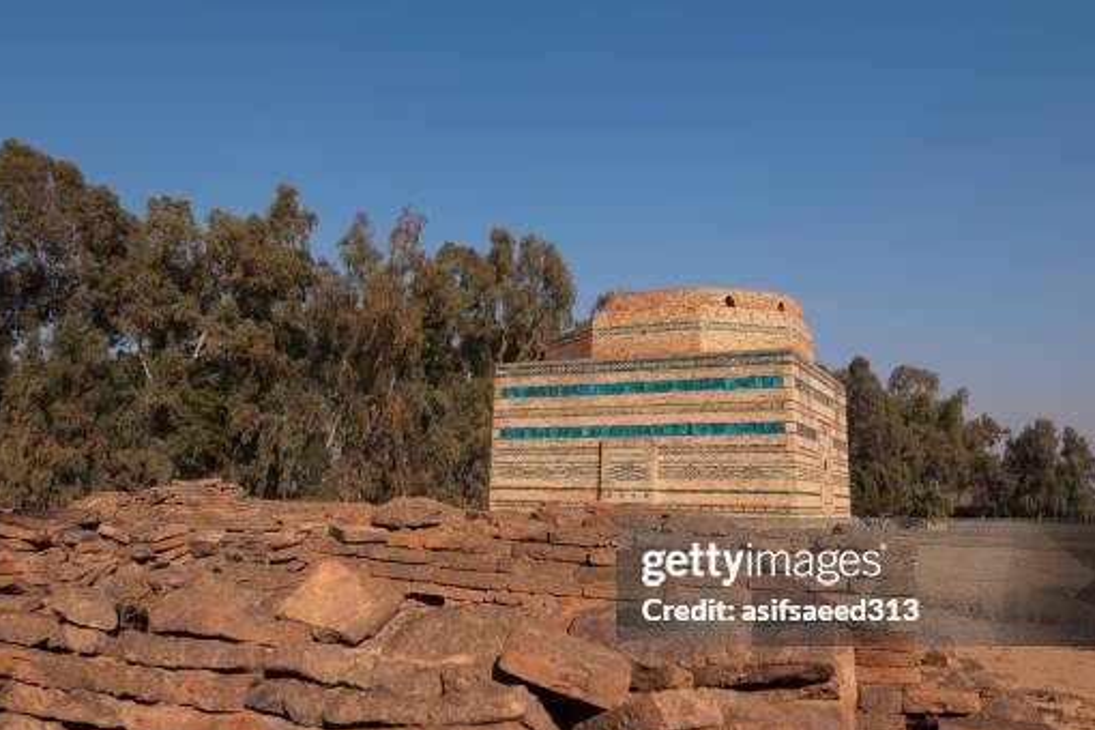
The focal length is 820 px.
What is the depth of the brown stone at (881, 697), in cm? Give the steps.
Edges: (859, 698), (903, 700)
Real size ≈ 28.7 cm
Apparent size = √((903 − 859)² + (700 − 698)²) = 44 px
Distance from the camera = focal length × real size / apparent size = 820 × 28.7 / 44 = 534.9 cm
